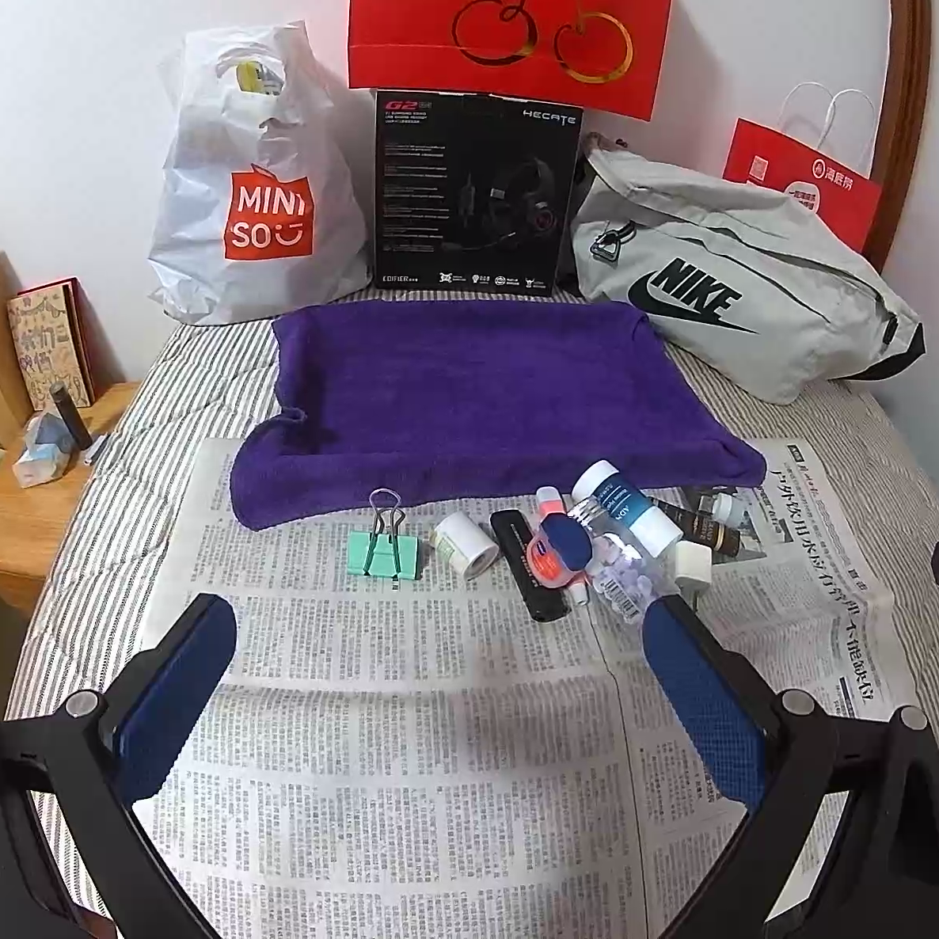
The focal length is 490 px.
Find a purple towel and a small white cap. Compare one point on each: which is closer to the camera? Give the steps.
Purple towel: pixel (437, 397), depth ~ 40.3 cm
Small white cap: pixel (604, 469), depth ~ 31.2 cm
Compare the depths: 31.2 < 40.3
Answer: small white cap
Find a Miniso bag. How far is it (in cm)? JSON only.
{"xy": [260, 226], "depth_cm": 39.2}
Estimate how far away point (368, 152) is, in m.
0.452
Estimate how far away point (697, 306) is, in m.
0.440
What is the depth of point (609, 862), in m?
0.167
